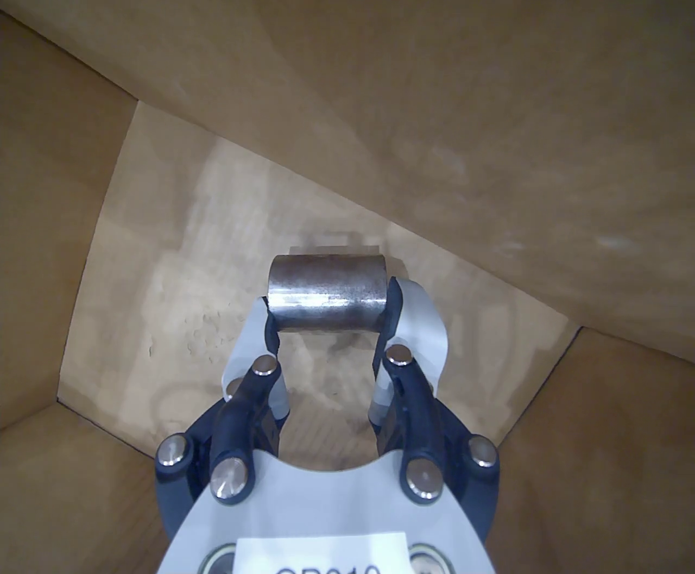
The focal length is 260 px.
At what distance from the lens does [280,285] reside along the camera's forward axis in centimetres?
27.8
